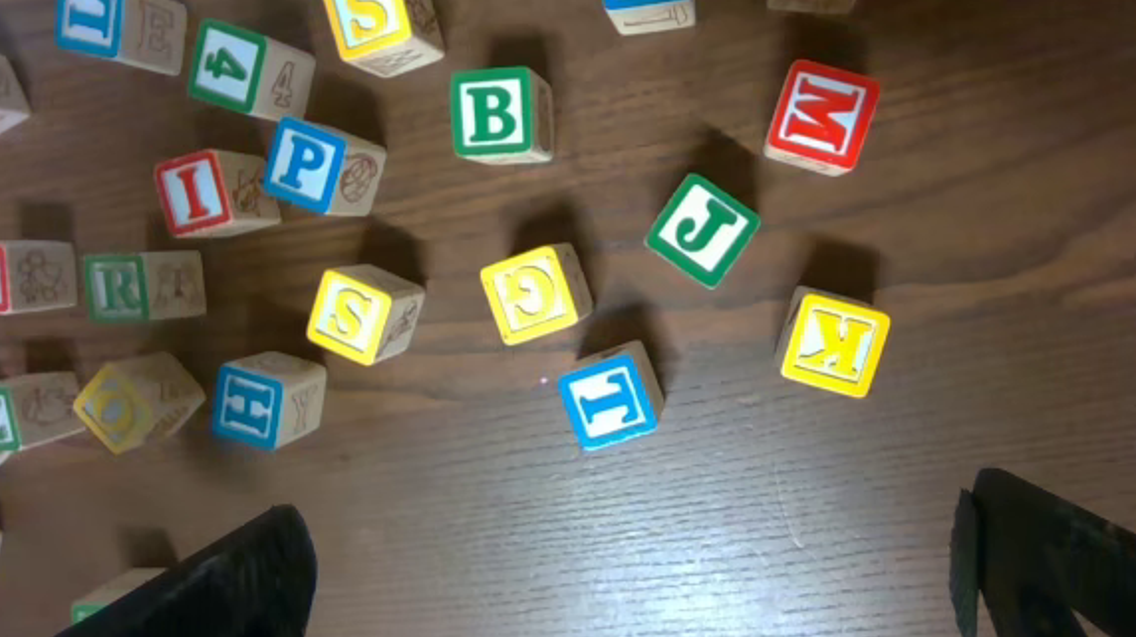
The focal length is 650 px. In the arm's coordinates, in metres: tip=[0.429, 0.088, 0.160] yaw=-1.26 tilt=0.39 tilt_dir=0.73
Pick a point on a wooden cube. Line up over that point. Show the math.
Wooden cube: at (368, 308)
Spot straight below the gripper: (691, 367)
Gap right in the image: about -0.122 m
Gap up in the image: about 0.023 m
Image right, in the arm's axes = (cos(yaw), sin(yaw)) = (cos(-1.26), sin(-1.26)) = (0.306, -0.952)
Image up, in the arm's axes = (-sin(yaw), cos(yaw)) = (0.952, 0.306)
Move = gap right * image right + gap up * image up = -0.122 * (0.306, -0.952) + 0.023 * (0.952, 0.306) = (-0.015, 0.123) m
Goal = tip + move = (0.429, 0.088) + (-0.015, 0.123) = (0.414, 0.211) m
Distance to move = sqrt((-0.015)^2 + 0.123^2) = 0.124 m
Already lined up (within 0.02 m)? 0.124 >= 0.02, so no
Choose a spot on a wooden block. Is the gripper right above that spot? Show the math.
Wooden block: at (120, 22)
Spot straight below the gripper: (691, 367)
Gap right in the image: about -0.223 m
Gap up in the image: about 0.134 m
Image right, in the arm's axes = (cos(yaw), sin(yaw)) = (cos(-1.26), sin(-1.26)) = (0.306, -0.952)
Image up, in the arm's axes = (-sin(yaw), cos(yaw)) = (0.952, 0.306)
Move = gap right * image right + gap up * image up = -0.223 * (0.306, -0.952) + 0.134 * (0.952, 0.306) = (0.059, 0.253) m
Goal = tip + move = (0.429, 0.088) + (0.059, 0.253) = (0.488, 0.341) m
Distance to move = sqrt(0.059^2 + 0.253^2) = 0.260 m
Lined up (within 0.02 m)? 0.260 >= 0.02, so no
